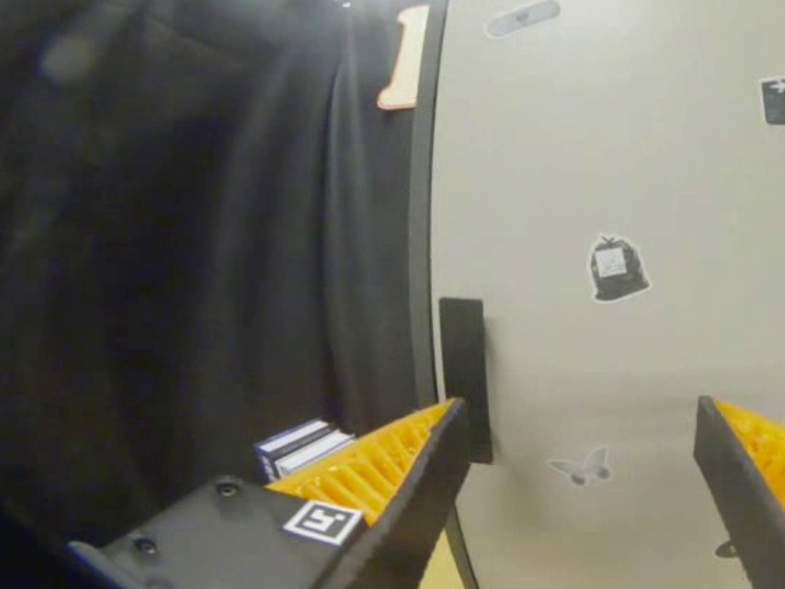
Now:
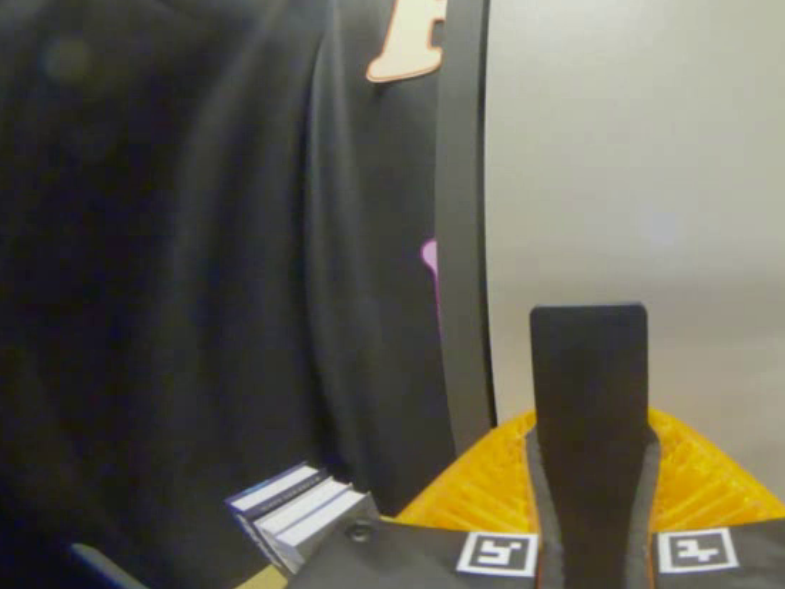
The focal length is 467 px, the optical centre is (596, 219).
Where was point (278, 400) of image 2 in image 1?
[296, 369]
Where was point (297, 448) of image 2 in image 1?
[310, 408]
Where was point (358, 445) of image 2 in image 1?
[359, 406]
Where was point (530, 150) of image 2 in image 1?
[450, 225]
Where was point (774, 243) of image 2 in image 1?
[559, 275]
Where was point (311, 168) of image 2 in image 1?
[330, 178]
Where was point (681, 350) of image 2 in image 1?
[514, 322]
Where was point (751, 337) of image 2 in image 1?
[547, 320]
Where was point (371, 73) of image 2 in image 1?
[380, 100]
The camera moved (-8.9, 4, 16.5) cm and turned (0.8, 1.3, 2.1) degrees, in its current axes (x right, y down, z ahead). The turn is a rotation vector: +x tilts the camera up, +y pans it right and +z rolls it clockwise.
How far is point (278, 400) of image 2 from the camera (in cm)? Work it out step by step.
Match in image 1: (296, 369)
Lens distortion: too large to triangulate
Depth by eye: about 63.7 cm
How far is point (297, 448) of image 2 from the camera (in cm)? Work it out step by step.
Match in image 1: (310, 408)
Lens distortion: too large to triangulate
Depth by eye: about 62.9 cm
